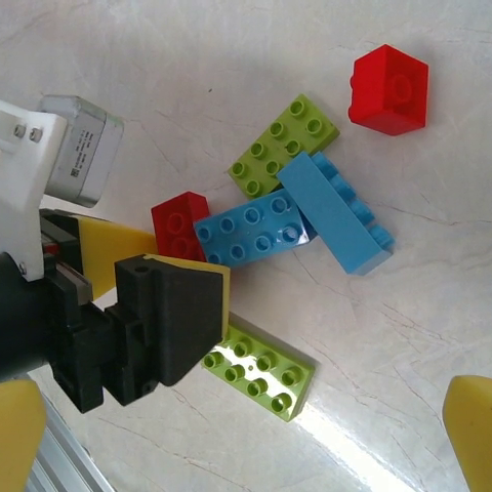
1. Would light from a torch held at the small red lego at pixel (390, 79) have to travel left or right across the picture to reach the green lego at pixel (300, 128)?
left
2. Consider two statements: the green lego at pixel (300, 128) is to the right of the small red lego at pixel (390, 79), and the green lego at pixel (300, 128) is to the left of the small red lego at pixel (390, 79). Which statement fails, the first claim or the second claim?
the first claim
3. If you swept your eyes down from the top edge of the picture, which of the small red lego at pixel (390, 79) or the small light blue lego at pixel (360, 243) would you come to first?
the small red lego
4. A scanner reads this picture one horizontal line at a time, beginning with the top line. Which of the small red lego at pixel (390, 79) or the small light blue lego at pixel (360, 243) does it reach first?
the small red lego
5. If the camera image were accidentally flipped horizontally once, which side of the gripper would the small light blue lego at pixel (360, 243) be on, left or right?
left
